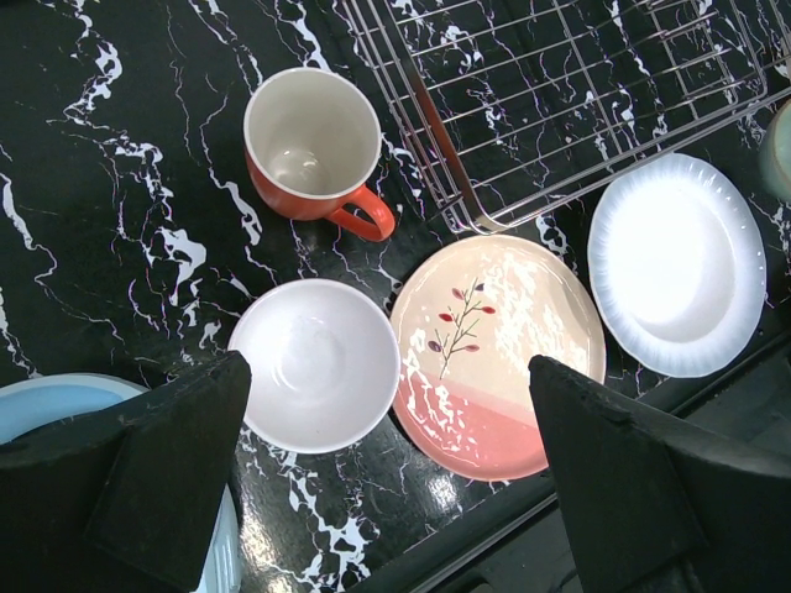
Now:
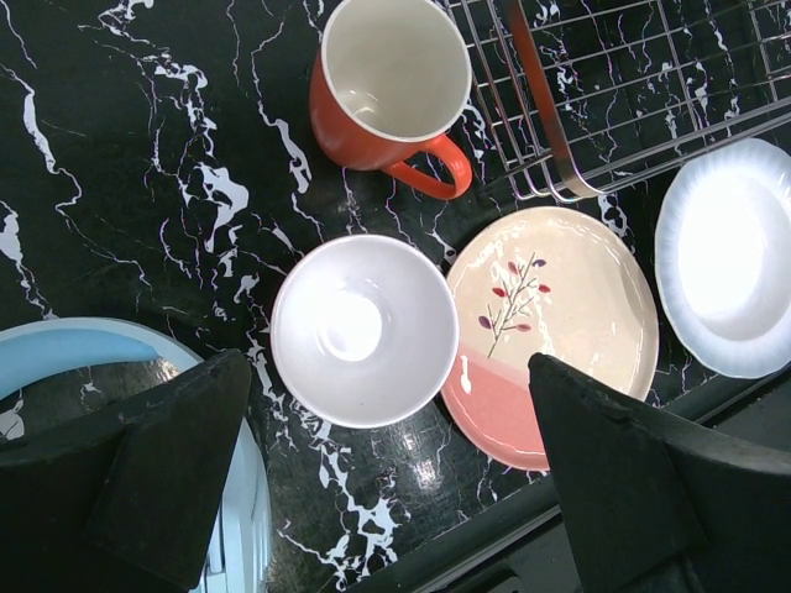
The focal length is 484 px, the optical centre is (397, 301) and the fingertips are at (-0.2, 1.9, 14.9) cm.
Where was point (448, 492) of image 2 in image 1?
[414, 507]
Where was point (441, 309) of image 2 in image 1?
[383, 339]
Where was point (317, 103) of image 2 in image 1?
[251, 169]
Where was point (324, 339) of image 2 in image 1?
[281, 375]
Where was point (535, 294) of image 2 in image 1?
[481, 316]
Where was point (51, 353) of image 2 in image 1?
[36, 408]
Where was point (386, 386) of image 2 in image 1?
[340, 413]
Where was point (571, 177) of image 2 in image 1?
[480, 216]
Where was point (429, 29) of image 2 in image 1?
[340, 98]
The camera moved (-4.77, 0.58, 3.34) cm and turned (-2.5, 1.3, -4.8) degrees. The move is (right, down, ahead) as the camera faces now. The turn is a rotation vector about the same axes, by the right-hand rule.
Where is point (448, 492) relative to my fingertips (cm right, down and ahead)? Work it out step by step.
Same point in image 1: (414, 507)
Lens distortion: small
Without the rotation = (414, 507) rotated by (2.5, -1.3, 4.8) degrees = (387, 483)
Disparity in x = 387 - 448 = -61 px
Pixels from centre = 387 - 397 = -10 px
Depth = (focal length × move right - pixels from centre × move ahead) / disparity = (484 × (-4.77) - (-10) × 3.34) / (-61) = (-2308.68 - (-33.4)) / (-61) = -2275.28 / (-61) = 37.3 cm
Right of the camera = (x - centre x) × depth / focal length = (448 - 397) × 37.3 / 484 = 3.9 cm
Down from the camera = (y - centre y) × depth / focal length = (492 - 301) × 37.3 / 484 = 14.7 cm
Offset = (right, down, depth) - fingertips = (3.9, 14.7, 37.3) - (-0.2, 1.9, 14.9) = (4.1, 12.8, 22.4) cm
Would the fingertips close on that exact spot? no
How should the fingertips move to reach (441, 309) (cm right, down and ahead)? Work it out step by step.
Same point in image 1: (383, 339)
Lens distortion: small
Without the rotation = (383, 339) rotated by (2.5, -1.3, 4.8) degrees = (370, 316)
Disparity in x = 370 - 441 = -71 px
Pixels from centre = 370 - 397 = -27 px
Depth = (focal length × move right - pixels from centre × move ahead) / disparity = (484 × (-4.77) - (-27) × 3.34) / (-71) = (-2308.68 - (-90.18)) / (-71) = -2218.5 / (-71) = 31.2 cm
Right of the camera = (x - centre x) × depth / focal length = (441 - 397) × 31.2 / 484 = 2.8 cm
Down from the camera = (y - centre y) × depth / focal length = (309 - 301) × 31.2 / 484 = 0.5 cm
Offset = (right, down, depth) - fingertips = (2.8, 0.5, 31.2) - (-0.2, 1.9, 14.9) = (3.0, -1.4, 16.3) cm
Would the fingertips close on that exact spot? no
